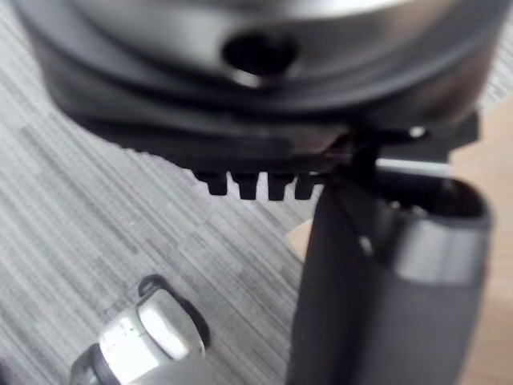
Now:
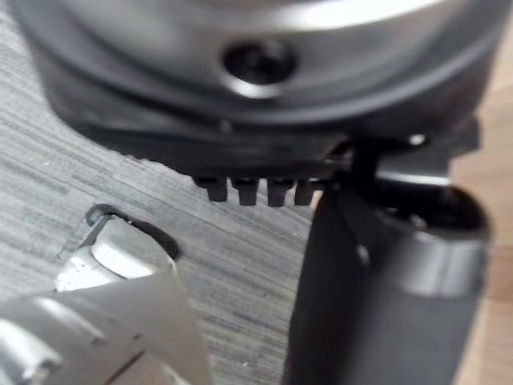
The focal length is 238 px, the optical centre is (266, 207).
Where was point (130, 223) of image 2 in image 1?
[175, 299]
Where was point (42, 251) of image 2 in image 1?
[96, 302]
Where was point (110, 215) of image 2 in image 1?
[161, 288]
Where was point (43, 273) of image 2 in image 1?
[88, 325]
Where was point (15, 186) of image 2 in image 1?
[100, 237]
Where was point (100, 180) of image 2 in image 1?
[166, 248]
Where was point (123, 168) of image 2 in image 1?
[188, 241]
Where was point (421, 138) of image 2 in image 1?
moved
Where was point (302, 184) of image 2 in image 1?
on the gripper
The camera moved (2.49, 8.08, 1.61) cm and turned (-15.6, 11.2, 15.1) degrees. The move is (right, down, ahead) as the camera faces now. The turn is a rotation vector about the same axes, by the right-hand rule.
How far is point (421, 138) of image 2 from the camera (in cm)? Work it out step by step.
In image 1: it moved, so can't triangulate
Depth by eye ~ 5.3 cm
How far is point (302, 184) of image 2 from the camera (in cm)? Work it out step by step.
In image 1: it moves with the camera, so can't triangulate
Depth by eye ~ 11.2 cm
